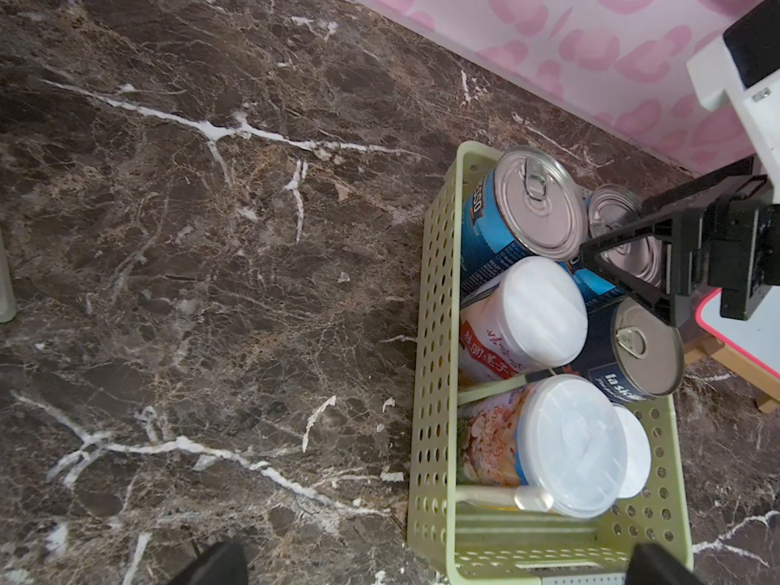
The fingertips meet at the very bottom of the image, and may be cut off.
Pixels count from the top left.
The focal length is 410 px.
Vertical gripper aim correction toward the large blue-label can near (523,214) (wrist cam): up
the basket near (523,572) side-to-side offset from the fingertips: 5.4 centimetres to the right
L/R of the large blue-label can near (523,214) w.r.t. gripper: right
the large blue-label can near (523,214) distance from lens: 27.0 centimetres
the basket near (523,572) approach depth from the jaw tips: 9.9 centimetres
